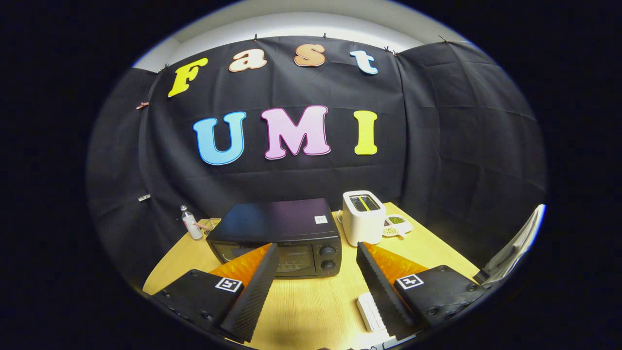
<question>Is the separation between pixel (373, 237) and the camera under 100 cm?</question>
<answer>yes</answer>
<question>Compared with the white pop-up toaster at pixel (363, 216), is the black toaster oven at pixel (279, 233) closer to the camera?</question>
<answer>yes</answer>
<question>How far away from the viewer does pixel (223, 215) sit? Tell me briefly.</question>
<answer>Depth: 80.0 cm.</answer>
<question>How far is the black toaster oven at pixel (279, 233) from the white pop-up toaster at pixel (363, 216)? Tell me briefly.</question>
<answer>The distance is about 24.9 cm.</answer>
